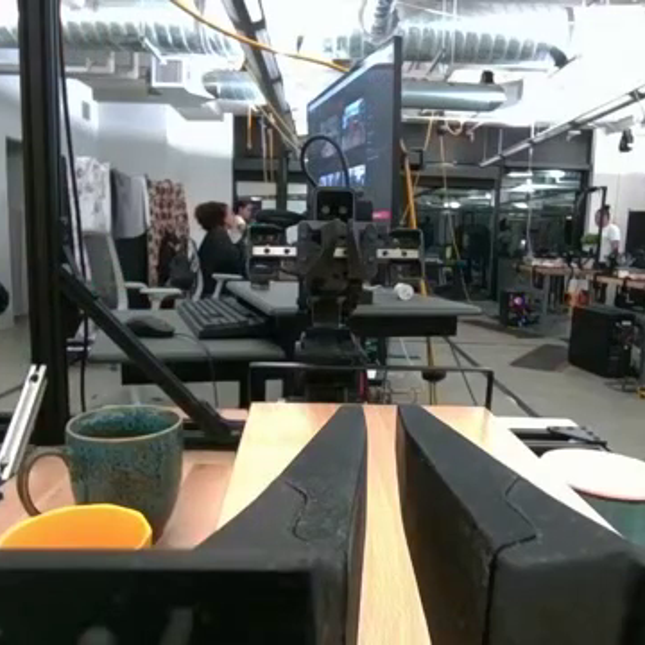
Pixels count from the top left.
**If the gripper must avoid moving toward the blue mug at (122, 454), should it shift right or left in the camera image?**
right

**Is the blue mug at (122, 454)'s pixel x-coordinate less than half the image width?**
yes

